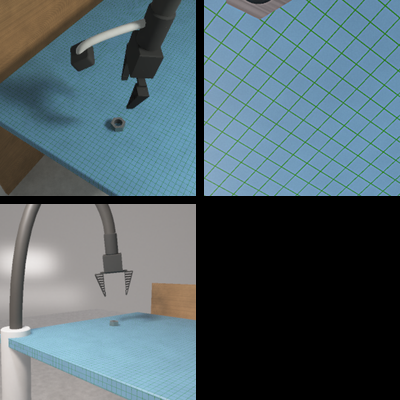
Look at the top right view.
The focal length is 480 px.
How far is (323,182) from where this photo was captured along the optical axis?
1.047 ft

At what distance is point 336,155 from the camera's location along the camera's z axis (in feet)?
1.014

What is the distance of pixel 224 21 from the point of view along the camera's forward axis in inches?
9.91

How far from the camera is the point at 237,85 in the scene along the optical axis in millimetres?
272

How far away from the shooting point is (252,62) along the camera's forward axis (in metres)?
0.267

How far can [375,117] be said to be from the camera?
0.299 m
